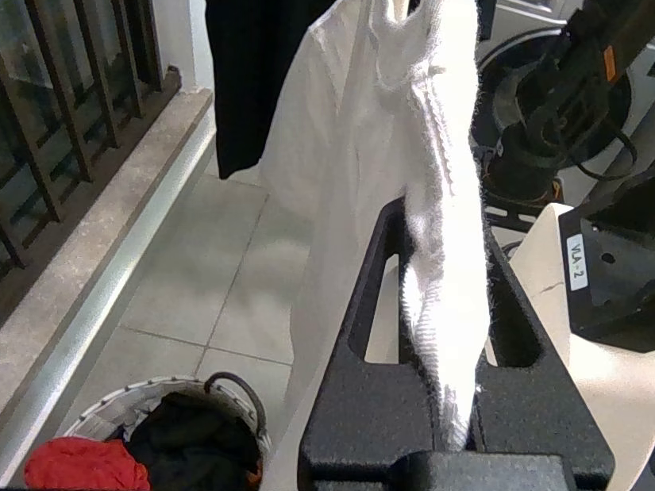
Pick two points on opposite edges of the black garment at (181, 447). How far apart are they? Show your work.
Real span ≈ 21.4 cm
Opposite edges: (139, 424), (247, 483)
Apparent span = √((247 - 139)² + (483 - 424)²) = 123 px
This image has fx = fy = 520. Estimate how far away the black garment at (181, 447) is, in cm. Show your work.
Depth = focal length · real span / apparent span = 520 · 21.4 / 123 = 90.5 cm
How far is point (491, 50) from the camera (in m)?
1.35
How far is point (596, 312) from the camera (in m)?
0.27
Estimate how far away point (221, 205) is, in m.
1.59
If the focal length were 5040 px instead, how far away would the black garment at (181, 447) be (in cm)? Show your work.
Depth = focal length · real span / apparent span = 5040 · 21.4 / 123 = 876.9 cm
